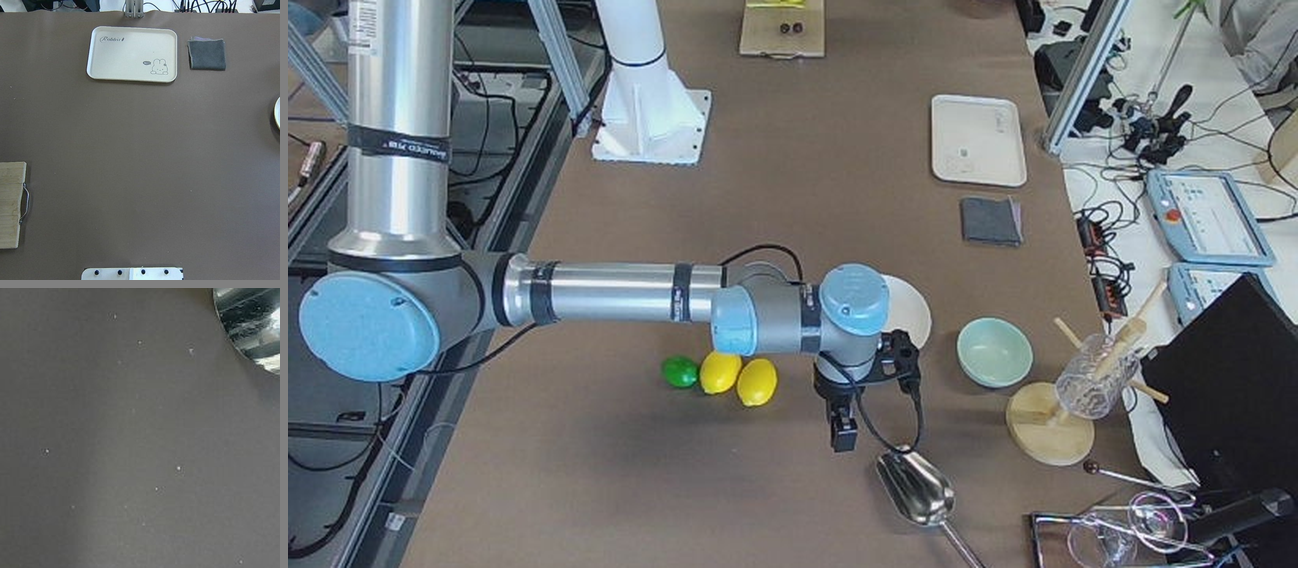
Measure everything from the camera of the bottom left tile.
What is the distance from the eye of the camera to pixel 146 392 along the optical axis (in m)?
0.30

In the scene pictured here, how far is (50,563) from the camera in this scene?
1.034ft

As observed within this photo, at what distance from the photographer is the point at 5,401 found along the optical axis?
0.992ft

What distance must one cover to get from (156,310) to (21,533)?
139mm

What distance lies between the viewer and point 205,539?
0.31 metres

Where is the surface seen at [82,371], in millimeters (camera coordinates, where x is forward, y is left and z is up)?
(299, 31, 30)

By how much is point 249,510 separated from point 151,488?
5.4cm

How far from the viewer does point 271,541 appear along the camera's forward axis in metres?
0.31

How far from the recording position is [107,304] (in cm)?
29.3

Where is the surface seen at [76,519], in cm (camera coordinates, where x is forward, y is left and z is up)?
(31.1, 3.4, -4.9)

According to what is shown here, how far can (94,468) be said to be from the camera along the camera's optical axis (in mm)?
306

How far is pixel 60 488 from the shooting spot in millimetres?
309

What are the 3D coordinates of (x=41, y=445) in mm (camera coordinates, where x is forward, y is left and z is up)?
(305, 52, -9)

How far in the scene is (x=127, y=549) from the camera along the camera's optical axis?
31.3 cm

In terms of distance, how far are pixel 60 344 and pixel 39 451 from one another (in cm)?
5.8

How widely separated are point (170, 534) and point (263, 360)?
0.348 ft

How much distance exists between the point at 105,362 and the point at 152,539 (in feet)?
0.32

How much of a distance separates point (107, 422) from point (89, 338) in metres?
0.05
